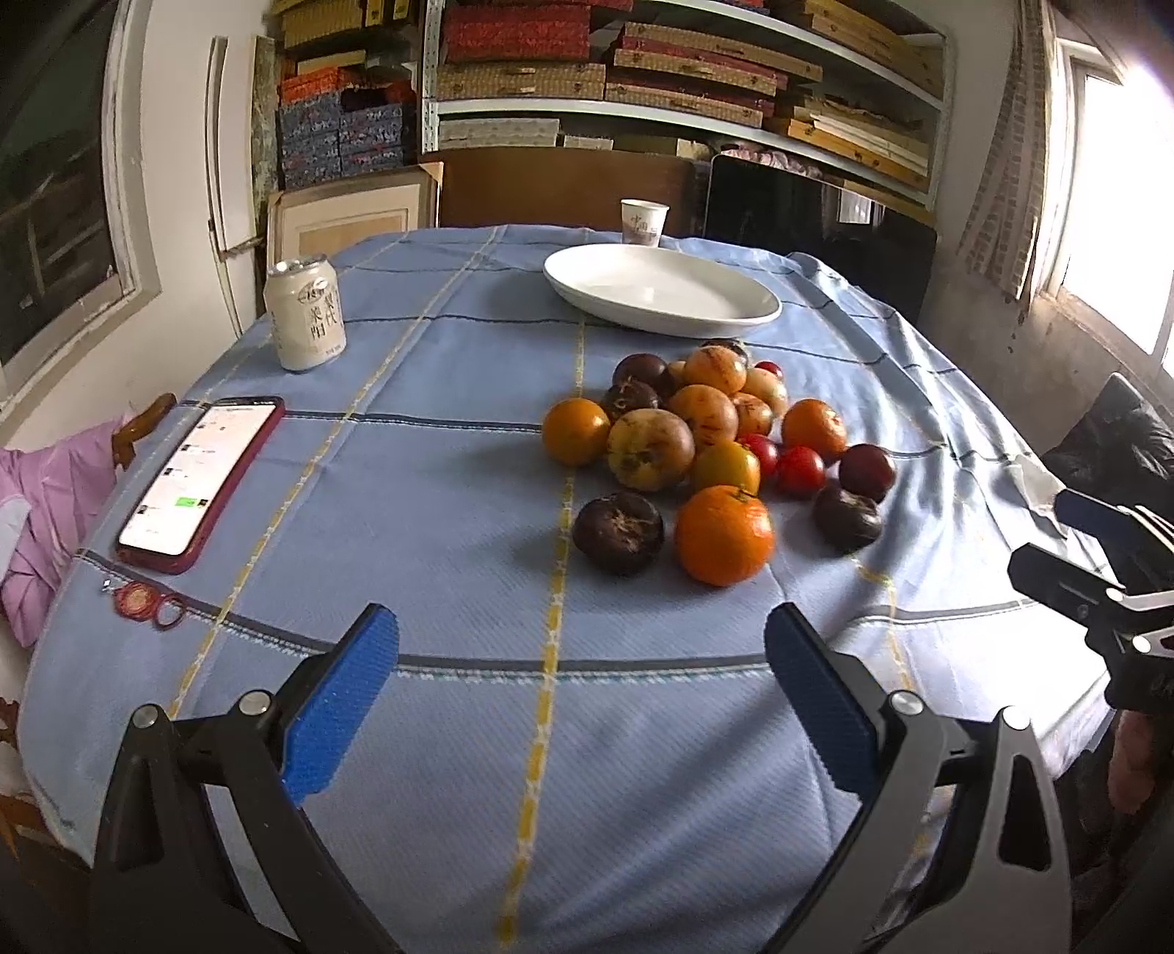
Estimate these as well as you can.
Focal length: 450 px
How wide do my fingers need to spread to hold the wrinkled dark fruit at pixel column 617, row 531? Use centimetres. Just about 4 cm.
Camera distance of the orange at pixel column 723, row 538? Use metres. Roughly 0.18 m.
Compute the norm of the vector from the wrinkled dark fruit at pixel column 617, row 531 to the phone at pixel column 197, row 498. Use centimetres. Around 25 cm, point to point.
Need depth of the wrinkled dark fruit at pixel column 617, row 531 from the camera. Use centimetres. That's 19 cm.
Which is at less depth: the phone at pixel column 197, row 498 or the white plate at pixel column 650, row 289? Should be the phone.
